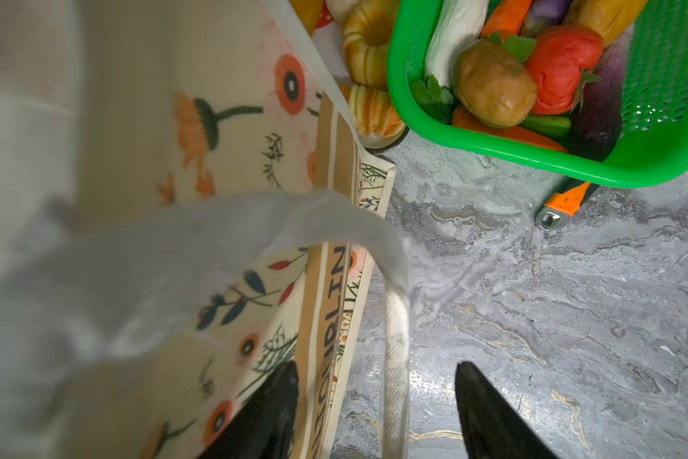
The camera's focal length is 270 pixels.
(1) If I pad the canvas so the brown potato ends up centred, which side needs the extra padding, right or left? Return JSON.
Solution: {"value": "right"}
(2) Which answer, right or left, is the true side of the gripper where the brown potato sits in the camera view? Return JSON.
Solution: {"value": "right"}
